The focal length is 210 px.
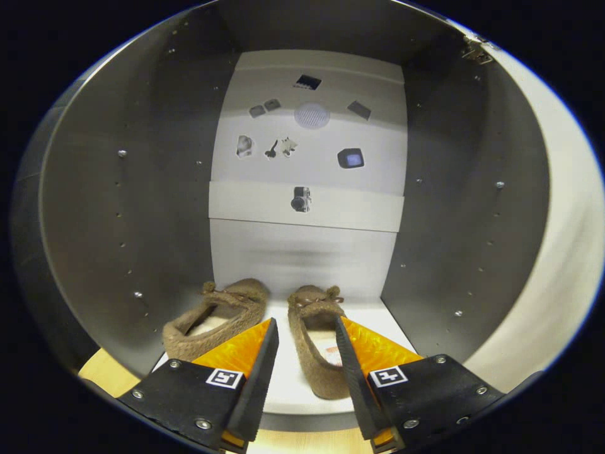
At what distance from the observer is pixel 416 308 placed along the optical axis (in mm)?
242

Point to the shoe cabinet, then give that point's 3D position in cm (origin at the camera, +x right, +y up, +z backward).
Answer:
(464, 208), at (17.8, 2.6, -17.7)

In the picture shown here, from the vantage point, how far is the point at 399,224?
335 mm

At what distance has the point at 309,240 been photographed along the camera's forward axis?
34.4 centimetres

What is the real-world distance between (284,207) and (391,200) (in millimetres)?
181

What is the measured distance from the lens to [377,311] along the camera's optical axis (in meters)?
0.33

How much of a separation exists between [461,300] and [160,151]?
38.1 cm

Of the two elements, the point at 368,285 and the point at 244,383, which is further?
the point at 368,285

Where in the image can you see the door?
(552,252)

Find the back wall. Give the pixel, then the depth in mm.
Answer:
[306, 252], 349 mm

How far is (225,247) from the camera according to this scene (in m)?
0.35

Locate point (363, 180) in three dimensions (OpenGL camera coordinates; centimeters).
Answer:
(10.1, 8.9, -32.6)

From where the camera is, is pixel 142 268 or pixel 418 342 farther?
pixel 418 342

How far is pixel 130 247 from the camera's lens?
148 mm

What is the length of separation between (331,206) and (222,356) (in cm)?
29.1

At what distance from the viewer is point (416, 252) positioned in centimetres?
27.4

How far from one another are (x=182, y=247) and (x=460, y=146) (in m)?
0.39

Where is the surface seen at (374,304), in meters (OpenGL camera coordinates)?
(0.140, -0.171, -0.357)

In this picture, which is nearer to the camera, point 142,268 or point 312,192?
point 142,268

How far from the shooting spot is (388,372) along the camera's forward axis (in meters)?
0.06
